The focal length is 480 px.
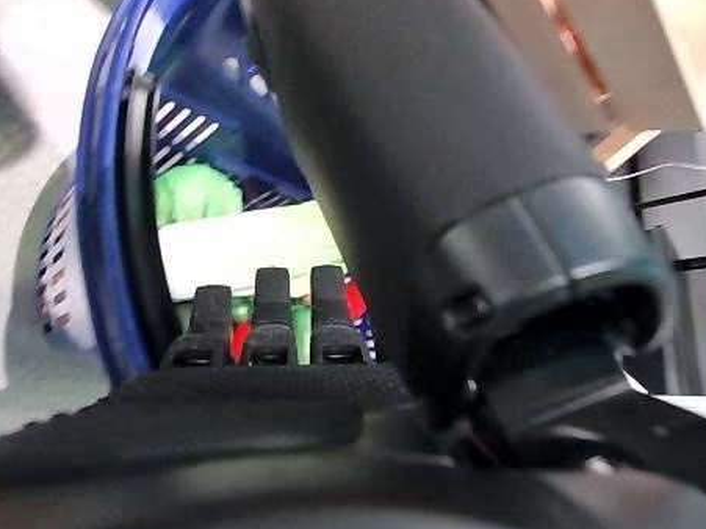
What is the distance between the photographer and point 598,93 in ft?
1.343

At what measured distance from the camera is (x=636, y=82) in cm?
37.2

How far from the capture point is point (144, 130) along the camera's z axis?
0.620ft

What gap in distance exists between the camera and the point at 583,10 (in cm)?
35.3

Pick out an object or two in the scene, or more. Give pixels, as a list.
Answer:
- basket (158, 102)

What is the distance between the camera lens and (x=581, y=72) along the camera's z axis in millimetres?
405

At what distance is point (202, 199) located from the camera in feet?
1.516
